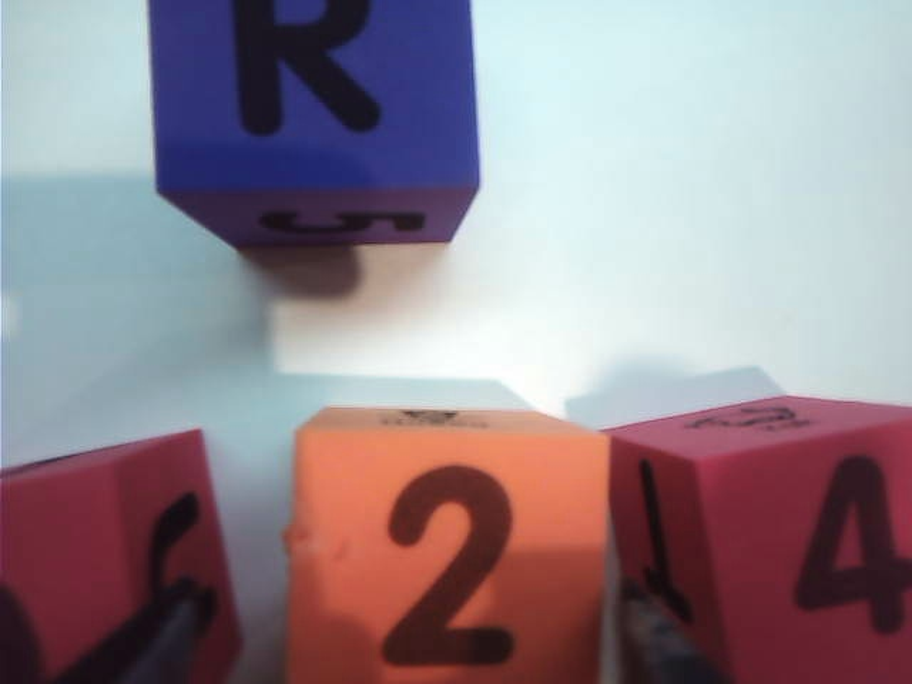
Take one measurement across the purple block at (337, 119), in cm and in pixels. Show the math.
Physical span ≈ 4.9 cm
Edges: (155, 124), (474, 116)
Apparent span = √((474 - 155)² + (124 - 116)²) = 319 px
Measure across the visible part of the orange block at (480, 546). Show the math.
Physical span ≈ 5.0 cm
Edges: (288, 546), (604, 546)
Apparent span = 604 - 288 = 316 px
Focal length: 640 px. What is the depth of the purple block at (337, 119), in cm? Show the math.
Distance = focal length · physical span / apparent span = 640 · 4.9 / 319 = 9.8 cm
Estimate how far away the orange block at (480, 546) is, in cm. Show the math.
Distance = focal length · physical span / apparent span = 640 · 5.0 / 316 = 10.1 cm
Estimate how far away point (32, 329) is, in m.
0.14
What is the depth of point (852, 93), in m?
0.17
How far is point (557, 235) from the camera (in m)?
0.16
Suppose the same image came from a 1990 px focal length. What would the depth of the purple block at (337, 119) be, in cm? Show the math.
Distance = focal length · physical span / apparent span = 1990 · 4.9 / 319 = 30.6 cm
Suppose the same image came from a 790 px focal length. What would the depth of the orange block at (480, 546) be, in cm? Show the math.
Distance = focal length · physical span / apparent span = 790 · 5.0 / 316 = 12.5 cm
